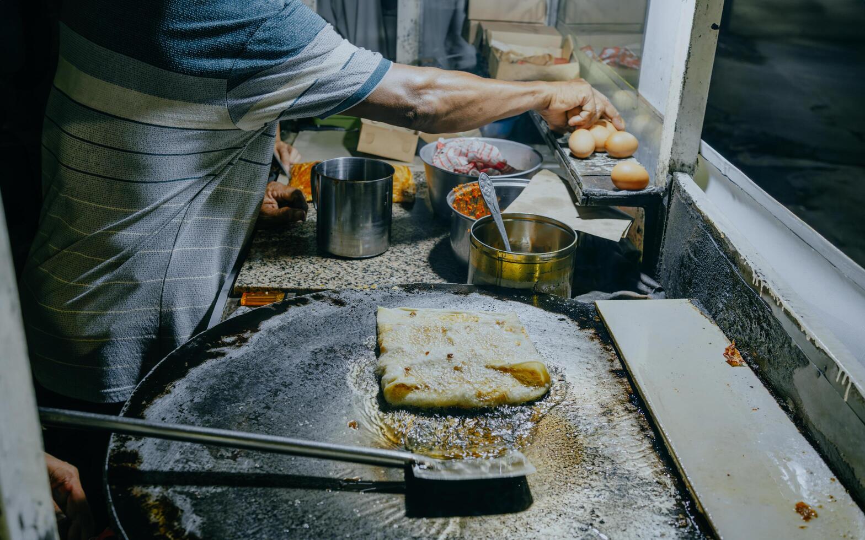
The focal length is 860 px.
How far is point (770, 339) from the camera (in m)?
1.093
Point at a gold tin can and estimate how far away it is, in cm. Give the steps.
Position in the image: (526, 255)
Endpoints: (469, 248), (574, 258)
Apparent size = √((574 − 469)² + (258 − 248)²) = 105 px
Actual size ≈ 16.0 cm
Distance = focal length × actual size / apparent size = 860 × 16.0 / 105 = 131.0 cm
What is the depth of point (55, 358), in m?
1.334
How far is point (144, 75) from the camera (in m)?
1.188
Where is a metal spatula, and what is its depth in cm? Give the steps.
Position in the image: (298, 448)
Endpoints: (39, 414), (530, 473)
Apparent size = √((530 − 39)² + (473 − 414)²) = 495 px
Actual size ≈ 50.6 cm
Distance = focal length × actual size / apparent size = 860 × 50.6 / 495 = 87.9 cm
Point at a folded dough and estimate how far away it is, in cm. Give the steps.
Position in the image: (458, 360)
Endpoints: (380, 349), (546, 370)
Apparent size = √((546 − 380)² + (370 − 349)²) = 167 px
Actual size ≈ 20.9 cm
Distance = focal length × actual size / apparent size = 860 × 20.9 / 167 = 107.6 cm
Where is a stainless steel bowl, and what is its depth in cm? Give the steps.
Position in the image: (452, 179)
Endpoints: (426, 184), (539, 152)
Apparent size = √((539 − 426)² + (184 − 152)²) = 117 px
Actual size ≈ 24.2 cm
Distance = focal length × actual size / apparent size = 860 × 24.2 / 117 = 177.9 cm
